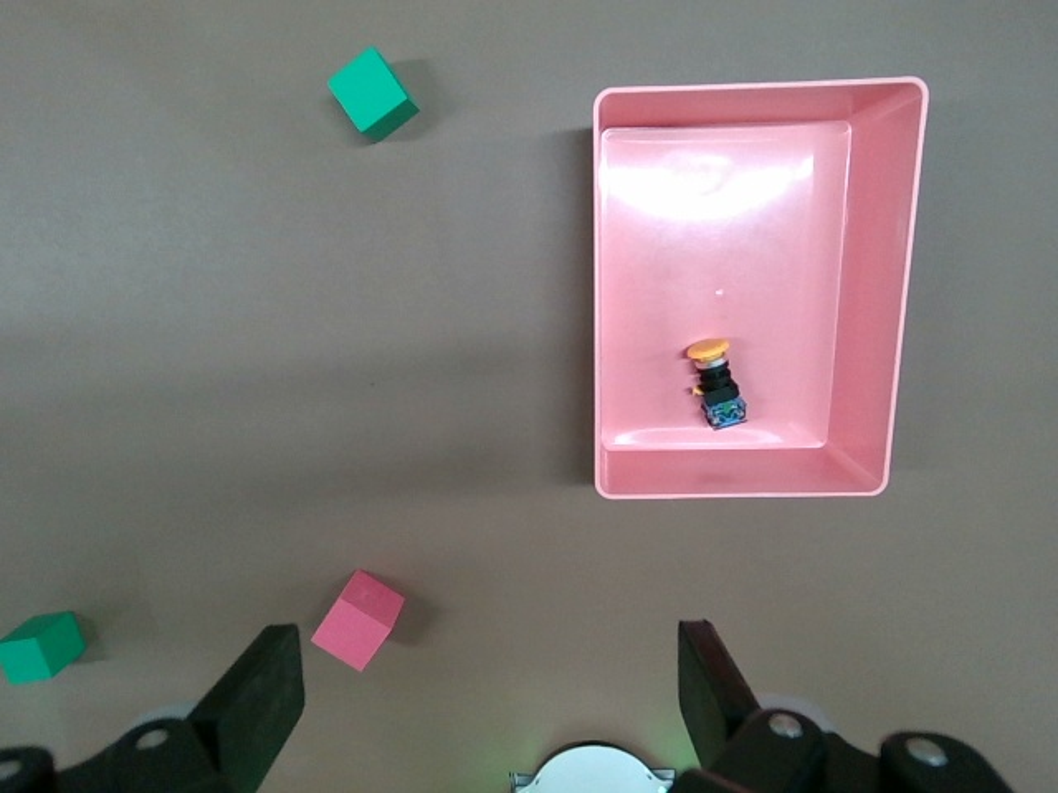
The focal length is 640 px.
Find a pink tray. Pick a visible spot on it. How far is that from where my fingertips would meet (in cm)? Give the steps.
Where the fingertips would meet: pixel (490, 631), depth ≈ 16.4 cm
Pink tray: pixel (752, 476), depth ≈ 56.9 cm
Forward = object depth − fingertip depth = 56.9 − 16.4 = 40.5 cm
Right of the fingertips ≈ 20.7 cm
Down from the fingertips ≈ 0.9 cm
Straight-line distance = √(forward² + right² + down²) = √(40.5² + 20.7² + 0.9²) = 45.5 cm
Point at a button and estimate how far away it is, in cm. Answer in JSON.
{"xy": [714, 385], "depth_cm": 58.6}
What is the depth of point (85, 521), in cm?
67.9
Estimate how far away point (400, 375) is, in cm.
62.3
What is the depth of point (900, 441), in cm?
61.6
